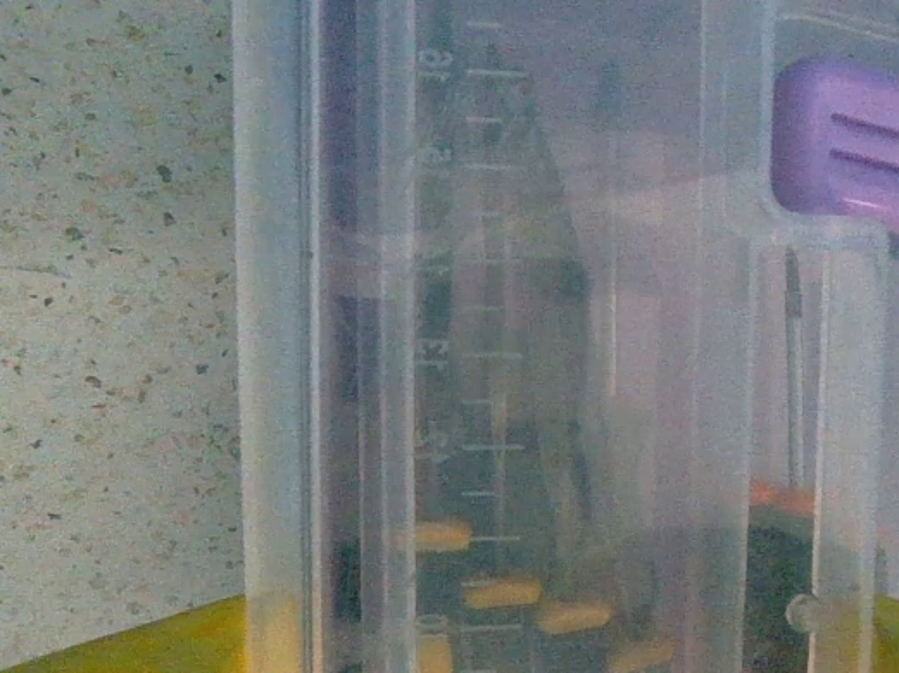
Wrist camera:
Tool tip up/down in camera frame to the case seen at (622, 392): Up.
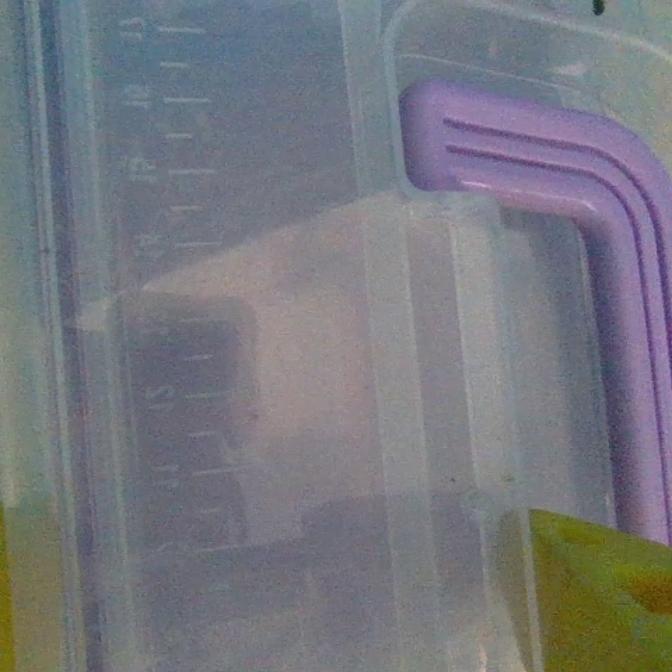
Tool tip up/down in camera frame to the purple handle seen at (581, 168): Up.
